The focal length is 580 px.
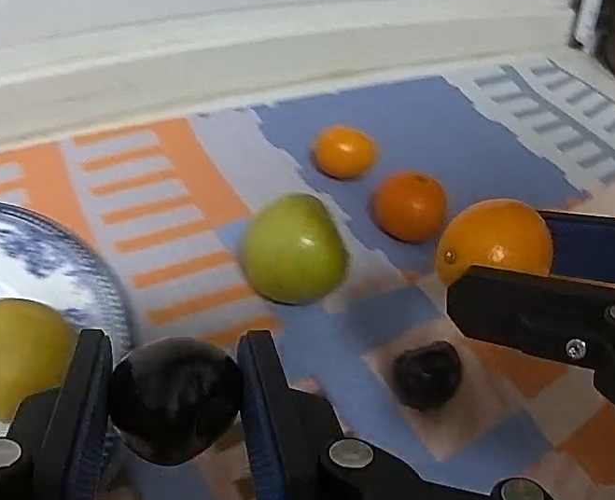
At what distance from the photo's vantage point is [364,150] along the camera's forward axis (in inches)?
13.43

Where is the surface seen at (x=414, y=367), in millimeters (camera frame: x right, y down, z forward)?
(45, 47, 228)

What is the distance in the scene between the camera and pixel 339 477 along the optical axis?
0.079 meters

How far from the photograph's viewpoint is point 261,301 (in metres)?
0.270

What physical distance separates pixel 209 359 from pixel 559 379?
0.689ft

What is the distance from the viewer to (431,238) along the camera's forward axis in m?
0.316

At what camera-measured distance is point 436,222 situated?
1.005 feet

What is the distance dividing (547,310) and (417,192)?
0.179 meters

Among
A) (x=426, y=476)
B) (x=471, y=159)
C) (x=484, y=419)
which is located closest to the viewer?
(x=426, y=476)

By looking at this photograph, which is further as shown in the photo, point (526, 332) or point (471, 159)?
point (471, 159)

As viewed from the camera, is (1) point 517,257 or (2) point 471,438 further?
(2) point 471,438

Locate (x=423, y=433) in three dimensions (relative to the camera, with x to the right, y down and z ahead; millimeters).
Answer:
(51, 76, 230)

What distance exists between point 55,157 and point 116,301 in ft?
0.450

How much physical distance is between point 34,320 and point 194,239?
119 mm

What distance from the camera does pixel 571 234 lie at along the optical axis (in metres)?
0.161

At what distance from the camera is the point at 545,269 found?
0.155m

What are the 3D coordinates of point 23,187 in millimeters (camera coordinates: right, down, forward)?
(-162, -35, 300)

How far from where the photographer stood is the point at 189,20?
374 millimetres

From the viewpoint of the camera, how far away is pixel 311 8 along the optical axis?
0.422m

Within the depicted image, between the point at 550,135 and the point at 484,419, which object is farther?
the point at 550,135

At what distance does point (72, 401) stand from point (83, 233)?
210 mm

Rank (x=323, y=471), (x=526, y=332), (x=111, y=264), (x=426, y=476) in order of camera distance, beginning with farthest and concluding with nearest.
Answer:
(x=111, y=264), (x=426, y=476), (x=526, y=332), (x=323, y=471)

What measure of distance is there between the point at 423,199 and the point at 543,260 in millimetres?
151
